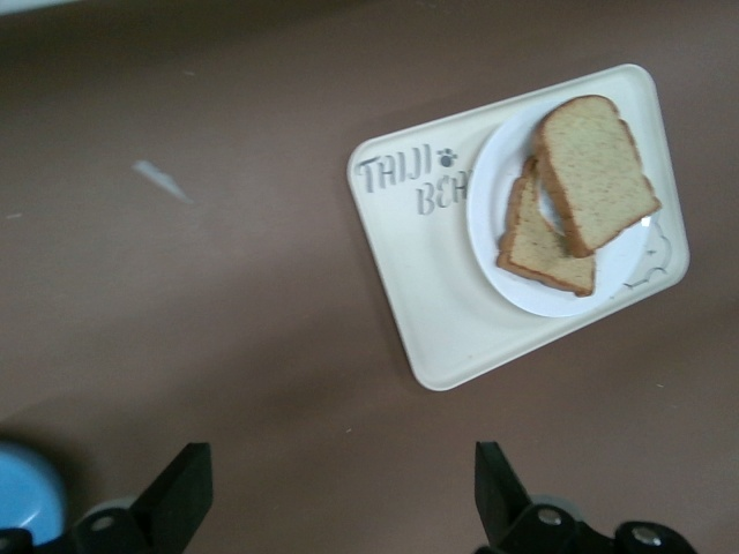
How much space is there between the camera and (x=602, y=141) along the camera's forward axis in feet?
1.426

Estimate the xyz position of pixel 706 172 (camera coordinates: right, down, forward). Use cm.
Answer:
(41.4, -13.7, 55.2)

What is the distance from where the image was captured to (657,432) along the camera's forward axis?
1.825 ft

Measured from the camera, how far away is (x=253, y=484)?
1.398 feet

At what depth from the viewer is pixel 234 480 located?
421 millimetres

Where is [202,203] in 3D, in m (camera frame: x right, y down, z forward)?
(-0.151, -0.070, 0.396)

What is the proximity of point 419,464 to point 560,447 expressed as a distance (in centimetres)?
17.5

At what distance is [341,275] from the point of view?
0.435 metres

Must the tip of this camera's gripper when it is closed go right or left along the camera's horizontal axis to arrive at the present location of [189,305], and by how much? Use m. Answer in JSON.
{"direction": "left", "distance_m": 0.154}

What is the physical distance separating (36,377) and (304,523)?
276 mm

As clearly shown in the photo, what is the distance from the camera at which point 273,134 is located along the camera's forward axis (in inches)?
16.05

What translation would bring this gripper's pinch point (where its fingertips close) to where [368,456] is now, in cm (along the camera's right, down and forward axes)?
(0.6, 11.6, 29.2)

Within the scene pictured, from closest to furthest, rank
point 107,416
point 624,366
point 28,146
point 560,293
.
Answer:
point 28,146
point 107,416
point 560,293
point 624,366

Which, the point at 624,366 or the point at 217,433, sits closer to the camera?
the point at 217,433

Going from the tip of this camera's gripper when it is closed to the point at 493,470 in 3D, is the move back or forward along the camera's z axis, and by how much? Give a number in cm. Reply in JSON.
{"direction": "back", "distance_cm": 3.8}

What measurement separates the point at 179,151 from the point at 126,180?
0.165ft

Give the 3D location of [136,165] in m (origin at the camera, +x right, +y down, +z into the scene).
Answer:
(-0.202, -0.100, 0.379)

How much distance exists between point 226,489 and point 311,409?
0.107m

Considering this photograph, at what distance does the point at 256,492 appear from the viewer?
1.402 ft

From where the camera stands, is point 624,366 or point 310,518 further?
point 624,366

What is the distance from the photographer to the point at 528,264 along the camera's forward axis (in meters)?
0.451

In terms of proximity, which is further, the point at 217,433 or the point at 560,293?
the point at 560,293

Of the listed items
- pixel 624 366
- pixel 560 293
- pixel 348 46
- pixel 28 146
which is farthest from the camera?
pixel 624 366

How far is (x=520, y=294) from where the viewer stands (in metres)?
0.488

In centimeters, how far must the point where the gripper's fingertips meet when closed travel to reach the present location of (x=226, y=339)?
27.5

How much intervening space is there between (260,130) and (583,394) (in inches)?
17.98

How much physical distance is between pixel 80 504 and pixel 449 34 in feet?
1.831
